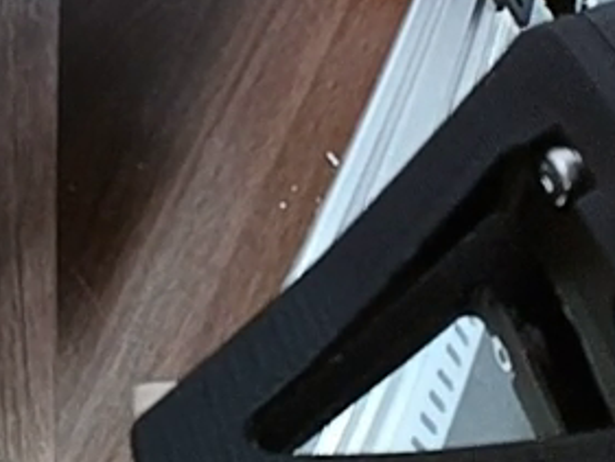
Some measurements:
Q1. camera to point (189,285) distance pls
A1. around 220 mm

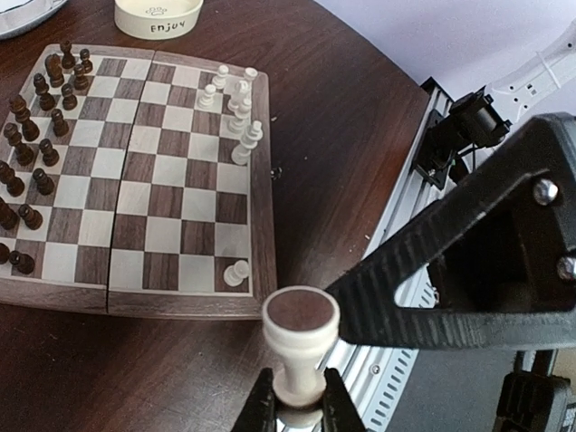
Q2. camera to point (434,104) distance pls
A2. around 567 mm

